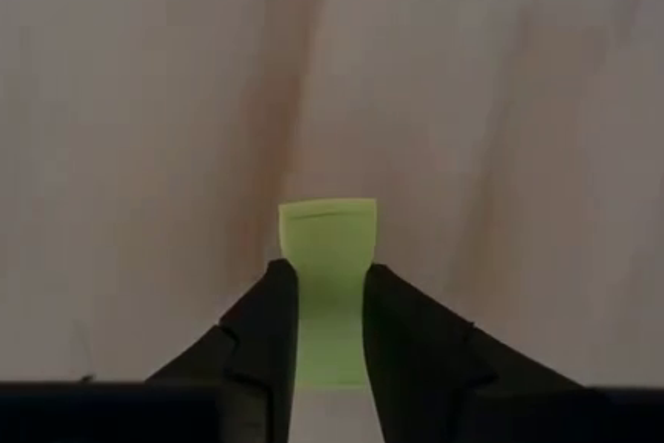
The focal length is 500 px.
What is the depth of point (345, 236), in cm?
11.0
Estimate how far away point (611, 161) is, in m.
0.13
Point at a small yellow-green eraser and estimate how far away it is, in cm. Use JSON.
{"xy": [327, 226], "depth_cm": 11.1}
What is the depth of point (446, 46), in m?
0.12
